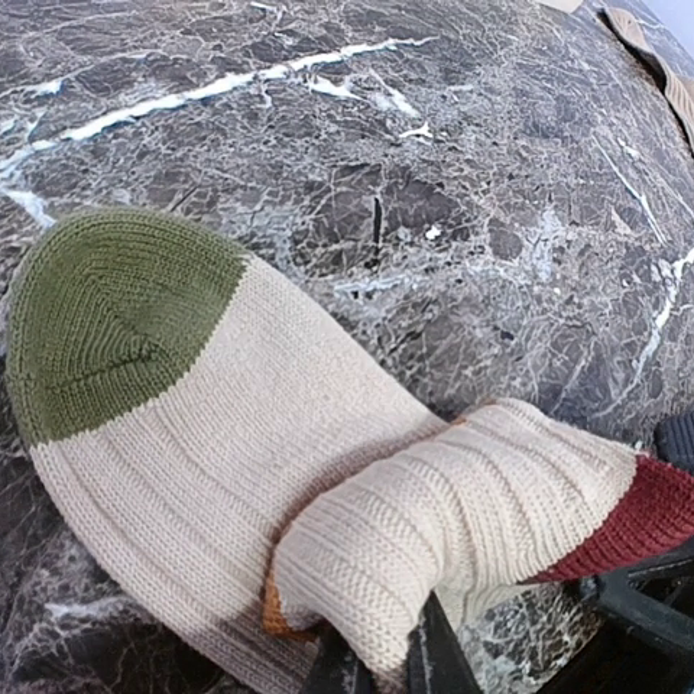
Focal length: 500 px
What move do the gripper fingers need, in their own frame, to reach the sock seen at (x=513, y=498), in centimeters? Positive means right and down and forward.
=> (2.2, -2.8, 0.4)
